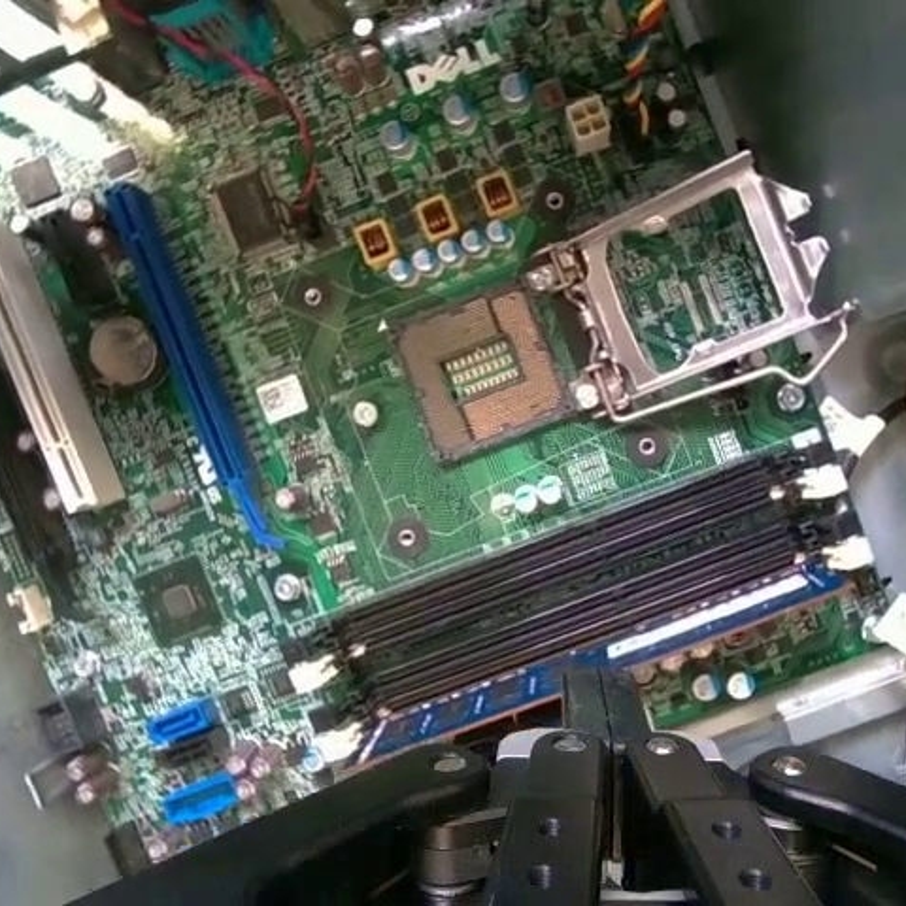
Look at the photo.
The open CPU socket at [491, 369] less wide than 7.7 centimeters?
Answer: yep
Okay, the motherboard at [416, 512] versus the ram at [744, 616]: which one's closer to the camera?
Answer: the ram
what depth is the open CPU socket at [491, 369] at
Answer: 21.6 centimeters
